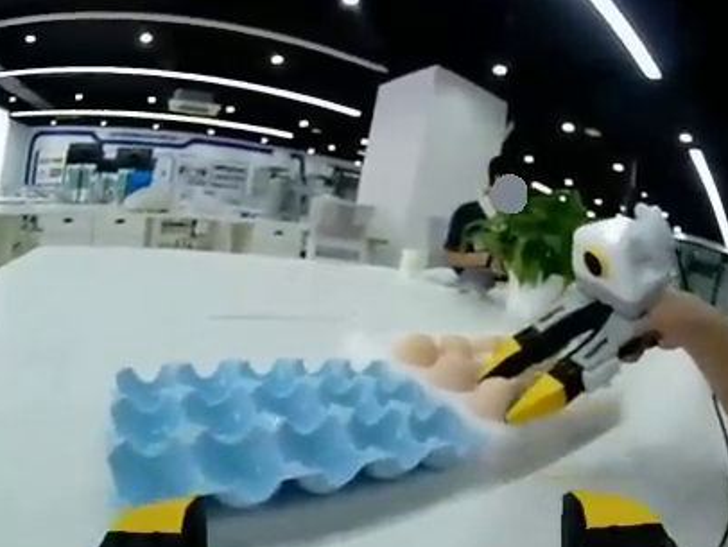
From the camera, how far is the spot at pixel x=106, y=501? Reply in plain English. It's roughly 15 cm from the lens.
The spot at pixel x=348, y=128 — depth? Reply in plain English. It's about 562 cm away.
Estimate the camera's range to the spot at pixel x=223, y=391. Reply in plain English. The depth is 24 cm.
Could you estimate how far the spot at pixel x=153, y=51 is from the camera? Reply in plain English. Depth: 370 cm.
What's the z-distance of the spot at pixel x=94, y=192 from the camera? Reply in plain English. Its depth is about 465 cm.
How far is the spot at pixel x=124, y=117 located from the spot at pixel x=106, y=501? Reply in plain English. Close to 668 cm.
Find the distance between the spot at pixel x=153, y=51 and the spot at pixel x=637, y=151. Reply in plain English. Estimated: 619 cm.
